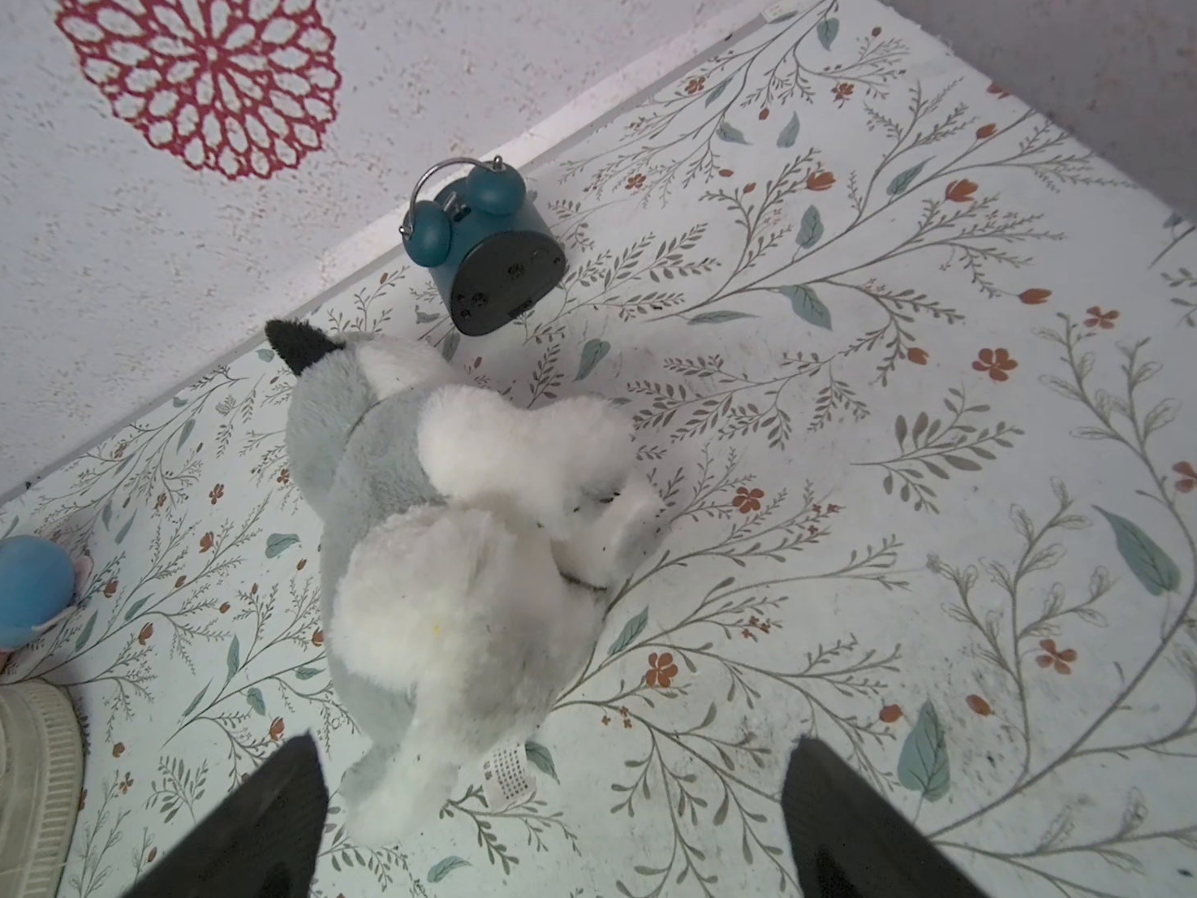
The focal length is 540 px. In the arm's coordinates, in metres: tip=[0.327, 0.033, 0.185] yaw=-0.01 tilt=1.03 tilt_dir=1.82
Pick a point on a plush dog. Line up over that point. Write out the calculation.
Plush dog: at (542, 515)
Going straight down, the gripper lands at: (719, 784)
Gap right in the image ≈ -0.037 m
Gap up in the image ≈ 0.082 m
Image right, in the arm's axes = (cos(yaw), sin(yaw)) = (cos(-0.01), sin(-0.01)) = (1.000, -0.010)
Image up, in the arm's axes = (-sin(yaw), cos(yaw)) = (0.010, 1.000)
Move = gap right × image right + gap up × image up = -0.037 × (1.000, -0.010) + 0.082 × (0.010, 1.000) = (-0.036, 0.082) m
Target = tip + move = (0.327, 0.033) + (-0.036, 0.082) = (0.291, 0.115) m
Distance to move = √((-0.036)² + 0.082²) = 0.090 m
Already lined up (within 0.02 m)? 0.090 ≥ 0.02, so no
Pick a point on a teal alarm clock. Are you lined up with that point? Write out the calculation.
Teal alarm clock: at (477, 237)
Going straight down, the gripper lands at: (719, 784)
Gap right in the image ≈ -0.091 m
Gap up in the image ≈ 0.267 m
Image right, in the arm's axes = (cos(yaw), sin(yaw)) = (cos(-0.01), sin(-0.01)) = (1.000, -0.010)
Image up, in the arm's axes = (-sin(yaw), cos(yaw)) = (0.010, 1.000)
Move = gap right × image right + gap up × image up = -0.091 × (1.000, -0.010) + 0.267 × (0.010, 1.000) = (-0.088, 0.268) m
Target = tip + move = (0.327, 0.033) + (-0.088, 0.268) = (0.239, 0.301) m
Distance to move = √((-0.088)² + 0.268²) = 0.282 m
Lined up (within 0.02 m)? 0.282 ≥ 0.02, so no
